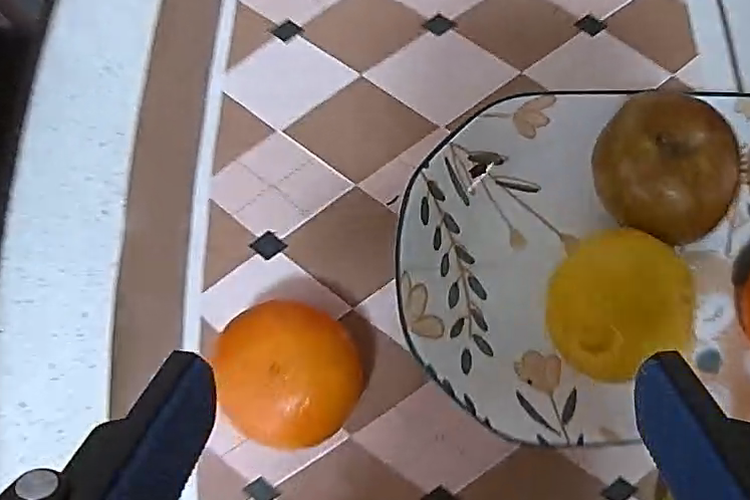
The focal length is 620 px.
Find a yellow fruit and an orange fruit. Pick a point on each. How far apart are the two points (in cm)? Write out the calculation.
Yellow fruit: pixel (620, 301), depth ~ 21.3 cm
Orange fruit: pixel (286, 364), depth ~ 23.2 cm
Gap across the image ~ 12.9 cm
Depth gap = 23.2 - 21.3 = 1.9 cm
Distance = sqrt(gap across the image**2 + depth gap**2) = sqrt(12.9**2 + 1.9**2) = 13.0 cm
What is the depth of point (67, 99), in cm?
32.7
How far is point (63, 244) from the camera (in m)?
0.30
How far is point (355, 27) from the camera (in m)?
0.33
